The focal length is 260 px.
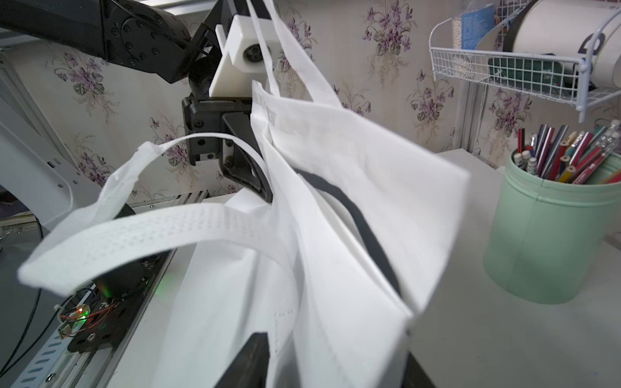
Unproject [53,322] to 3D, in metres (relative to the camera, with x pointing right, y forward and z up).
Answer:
(-0.407, 0.419, -0.190)

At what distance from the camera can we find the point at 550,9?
0.281m

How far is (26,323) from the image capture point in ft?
1.407

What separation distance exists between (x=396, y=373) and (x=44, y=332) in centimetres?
57.2

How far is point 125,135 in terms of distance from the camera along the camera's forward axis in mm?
649

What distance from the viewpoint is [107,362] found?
1.139 ft

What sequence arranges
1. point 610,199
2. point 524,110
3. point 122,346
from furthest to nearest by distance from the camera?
point 524,110
point 122,346
point 610,199

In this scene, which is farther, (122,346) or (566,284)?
(122,346)

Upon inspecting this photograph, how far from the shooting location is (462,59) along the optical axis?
41.9cm

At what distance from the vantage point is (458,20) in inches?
16.02

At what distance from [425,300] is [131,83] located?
2.402 feet

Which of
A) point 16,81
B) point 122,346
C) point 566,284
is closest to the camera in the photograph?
point 566,284

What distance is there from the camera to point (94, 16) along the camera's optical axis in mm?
256

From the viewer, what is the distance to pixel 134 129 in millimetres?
644

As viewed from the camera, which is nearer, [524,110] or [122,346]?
[122,346]

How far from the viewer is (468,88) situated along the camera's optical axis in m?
0.639

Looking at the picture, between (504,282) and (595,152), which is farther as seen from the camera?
(504,282)

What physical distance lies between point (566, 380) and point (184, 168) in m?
0.780

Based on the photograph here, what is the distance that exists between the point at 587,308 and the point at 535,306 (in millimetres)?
53

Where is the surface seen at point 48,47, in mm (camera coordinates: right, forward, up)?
(-538, 555, 280)

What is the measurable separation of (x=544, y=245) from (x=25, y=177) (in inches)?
23.67

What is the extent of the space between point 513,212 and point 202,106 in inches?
13.63

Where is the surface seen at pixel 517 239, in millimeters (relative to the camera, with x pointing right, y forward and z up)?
(244, 292, -50)
